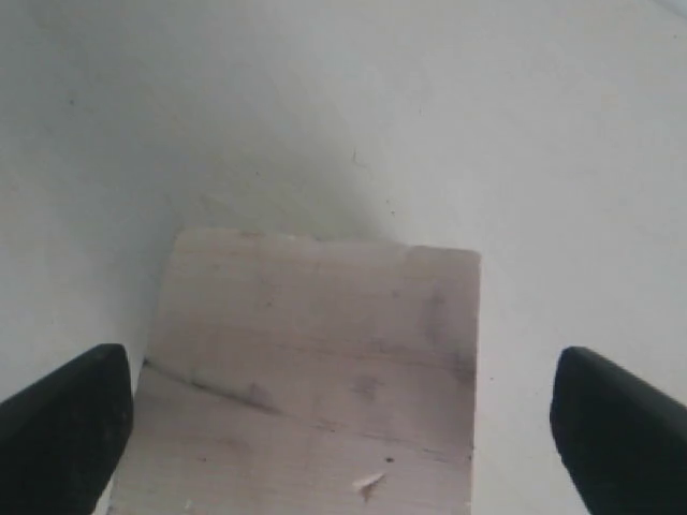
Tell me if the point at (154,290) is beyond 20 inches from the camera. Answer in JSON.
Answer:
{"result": false}
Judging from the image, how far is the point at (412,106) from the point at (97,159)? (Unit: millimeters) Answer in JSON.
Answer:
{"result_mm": 143}
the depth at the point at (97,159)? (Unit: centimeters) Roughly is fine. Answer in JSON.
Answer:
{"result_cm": 24}
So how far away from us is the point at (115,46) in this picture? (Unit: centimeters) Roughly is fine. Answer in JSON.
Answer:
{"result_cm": 26}
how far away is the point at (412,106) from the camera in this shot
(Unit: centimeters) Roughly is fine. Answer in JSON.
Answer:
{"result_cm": 24}
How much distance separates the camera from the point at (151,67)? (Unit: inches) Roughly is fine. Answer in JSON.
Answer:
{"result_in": 10}
